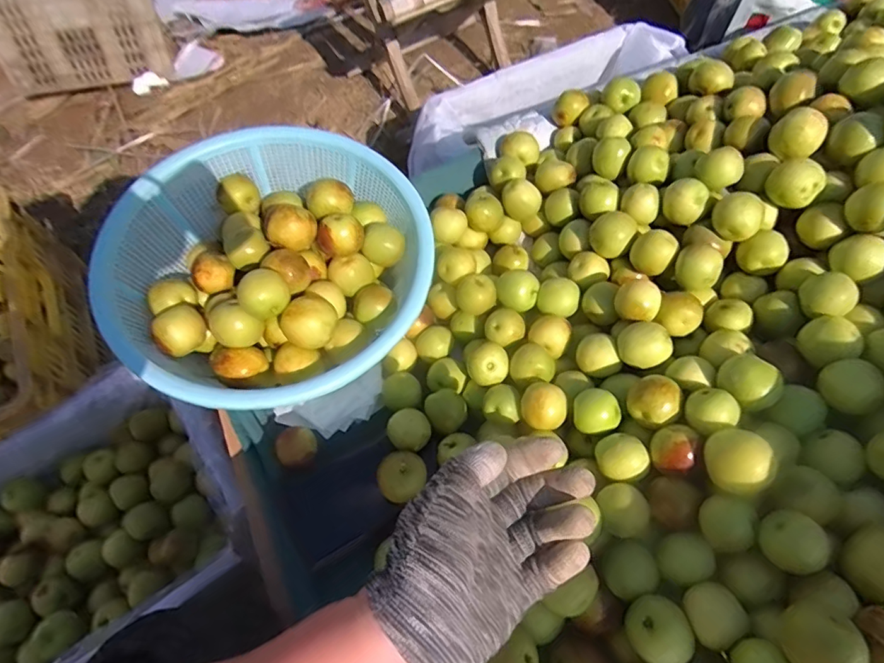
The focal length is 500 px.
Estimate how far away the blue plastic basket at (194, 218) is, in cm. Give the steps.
Endpoints: (88, 268), (433, 268)
Actual size ~ 29.9 cm
Size in the image = 433 - 88 = 345 px
Depth = focal length * actual size / size in the image = 500 * 29.9 / 345 = 43.3 cm
